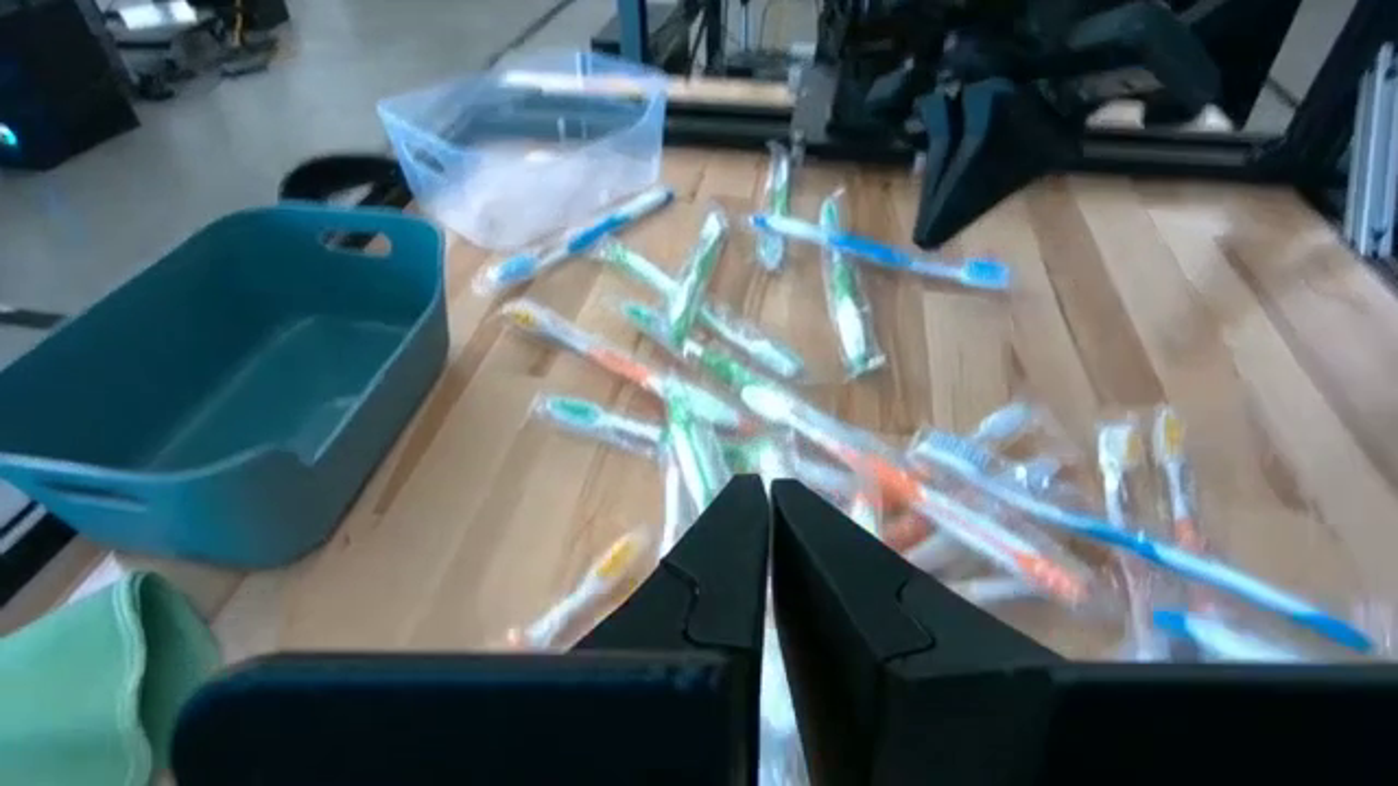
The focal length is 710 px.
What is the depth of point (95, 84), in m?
2.796
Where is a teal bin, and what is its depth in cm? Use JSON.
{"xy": [210, 402], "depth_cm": 39.6}
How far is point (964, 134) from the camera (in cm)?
34.3
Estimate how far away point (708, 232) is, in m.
0.523
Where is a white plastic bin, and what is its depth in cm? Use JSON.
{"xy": [527, 140], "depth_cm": 67.0}
